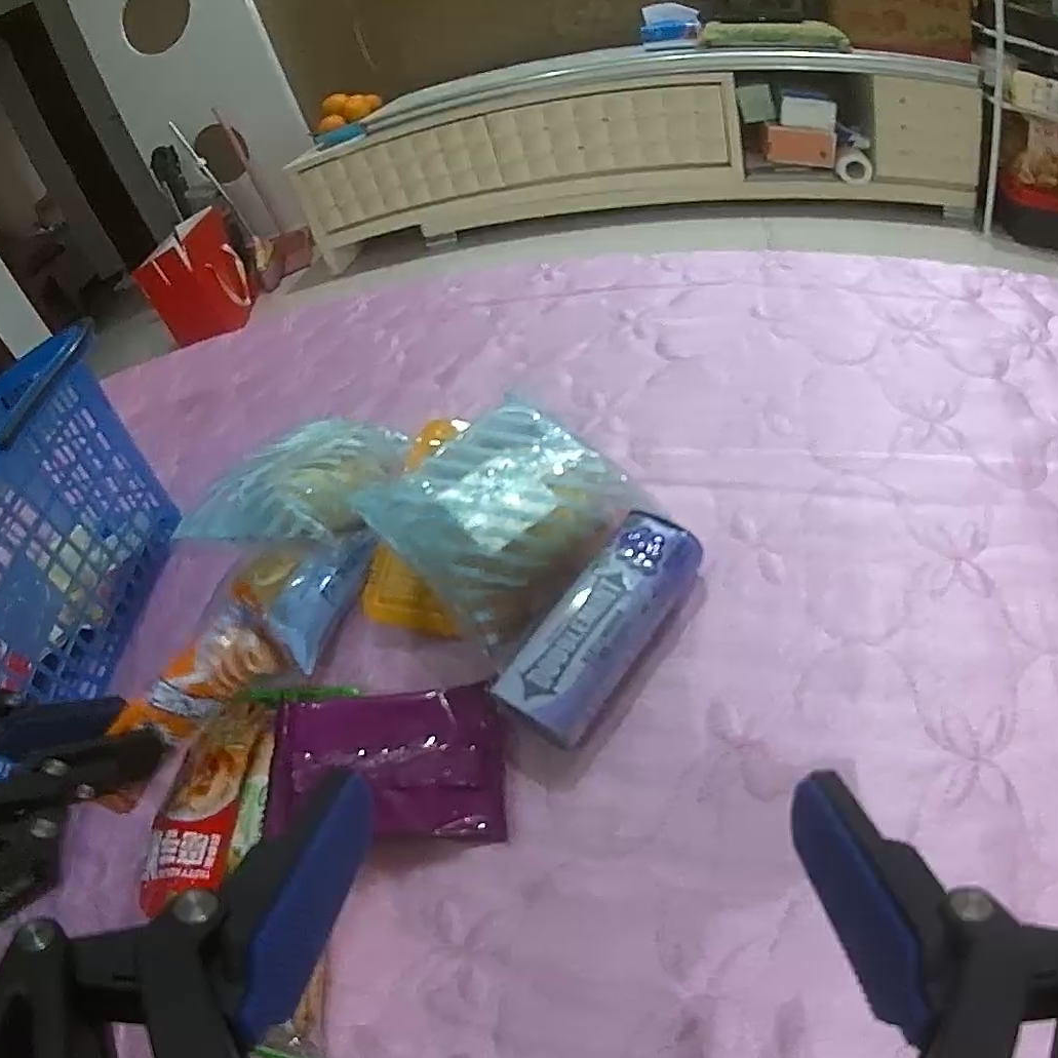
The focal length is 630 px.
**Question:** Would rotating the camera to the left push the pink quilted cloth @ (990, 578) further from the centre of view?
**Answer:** yes

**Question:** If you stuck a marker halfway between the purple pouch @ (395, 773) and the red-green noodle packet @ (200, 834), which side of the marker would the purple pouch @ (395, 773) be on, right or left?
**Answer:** right

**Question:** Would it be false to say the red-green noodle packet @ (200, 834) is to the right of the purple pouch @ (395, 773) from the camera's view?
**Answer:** yes

